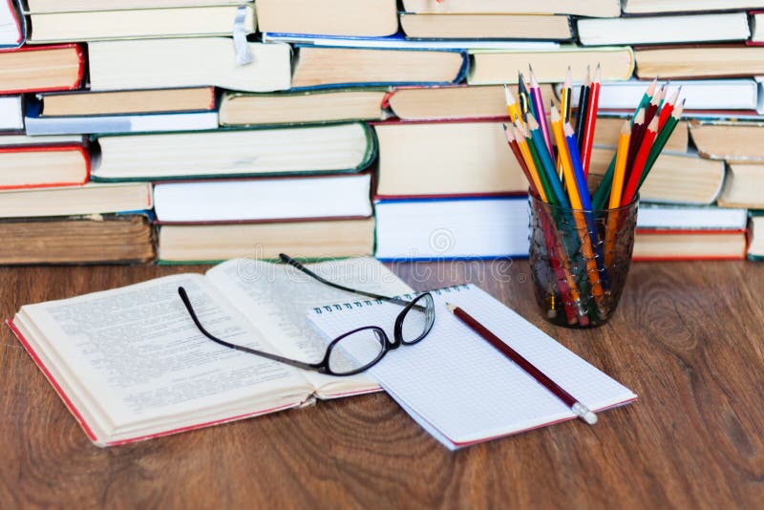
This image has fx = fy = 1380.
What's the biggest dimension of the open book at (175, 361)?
28.9 centimeters
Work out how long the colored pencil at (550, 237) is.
16.7 centimeters
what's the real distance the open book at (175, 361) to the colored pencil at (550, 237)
31.1 centimeters
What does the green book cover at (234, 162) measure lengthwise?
24.3 centimeters
